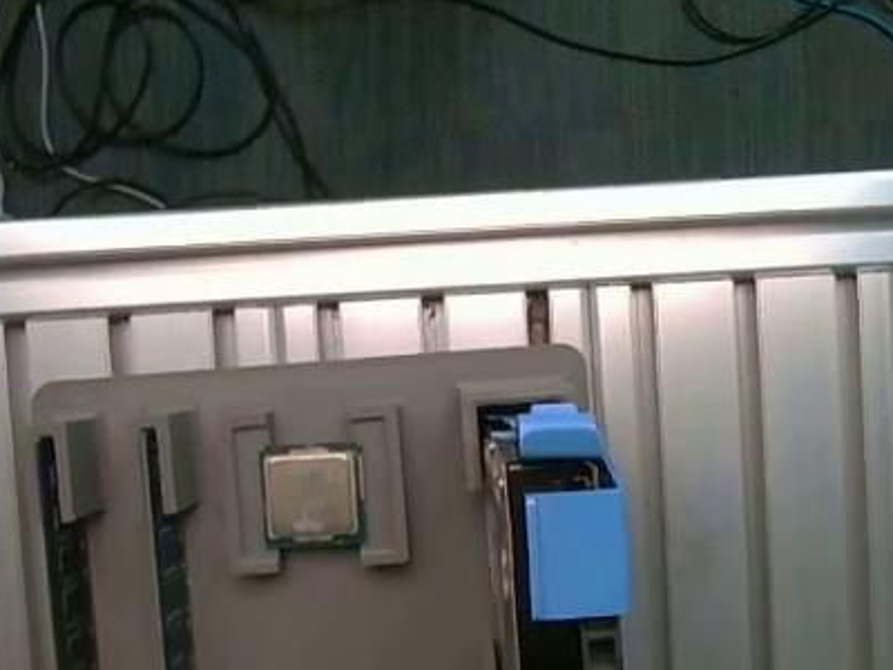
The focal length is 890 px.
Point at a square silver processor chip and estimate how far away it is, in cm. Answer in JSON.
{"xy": [311, 483], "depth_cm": 31.7}
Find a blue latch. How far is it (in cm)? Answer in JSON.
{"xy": [579, 532], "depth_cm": 18.1}
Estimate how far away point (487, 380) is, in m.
0.326
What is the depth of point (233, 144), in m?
1.140
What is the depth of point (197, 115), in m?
1.139
